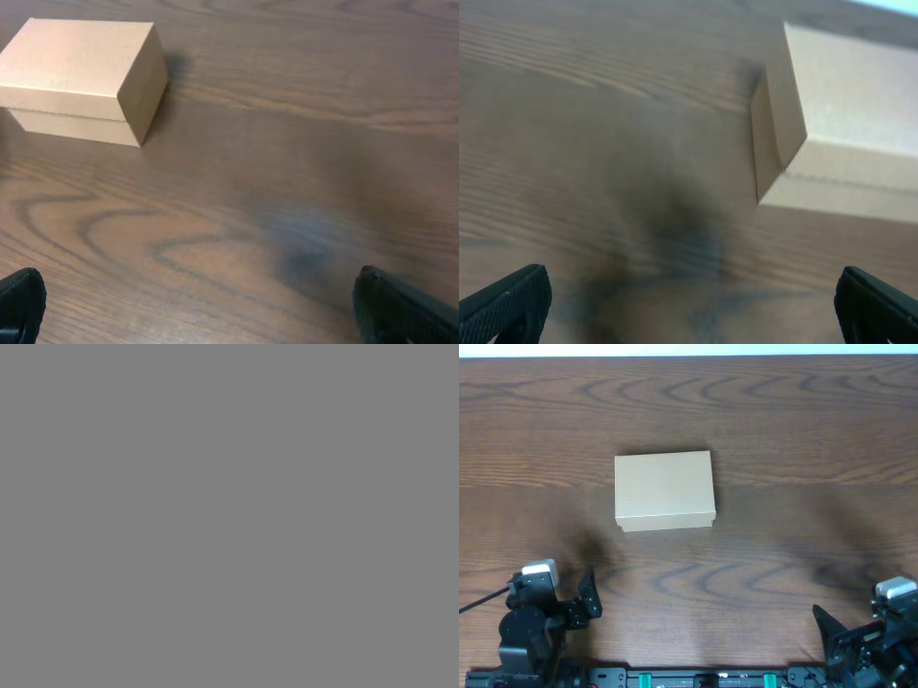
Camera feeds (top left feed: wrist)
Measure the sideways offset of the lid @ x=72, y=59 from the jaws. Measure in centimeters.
15.4 cm to the left
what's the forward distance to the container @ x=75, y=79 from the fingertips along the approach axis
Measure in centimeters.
~30.9 cm
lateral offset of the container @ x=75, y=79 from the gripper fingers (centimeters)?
14.1 cm to the left
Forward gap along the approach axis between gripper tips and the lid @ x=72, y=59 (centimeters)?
~34.0 cm
